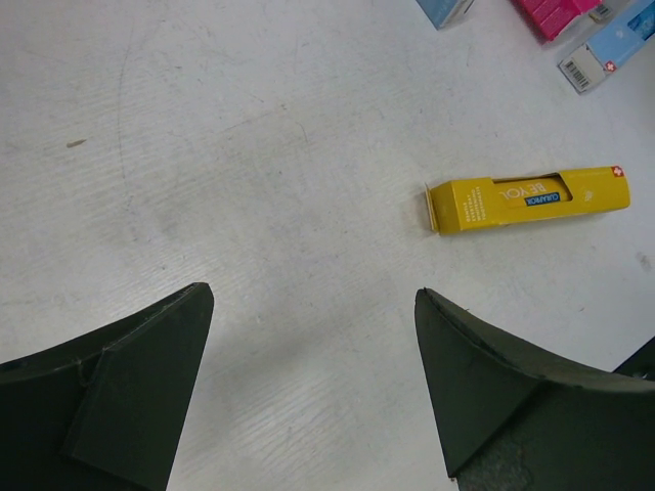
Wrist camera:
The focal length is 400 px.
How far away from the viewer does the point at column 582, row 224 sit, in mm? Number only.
353

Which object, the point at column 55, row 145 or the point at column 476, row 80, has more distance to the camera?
point at column 476, row 80

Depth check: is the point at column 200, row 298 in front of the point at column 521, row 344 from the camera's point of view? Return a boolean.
False

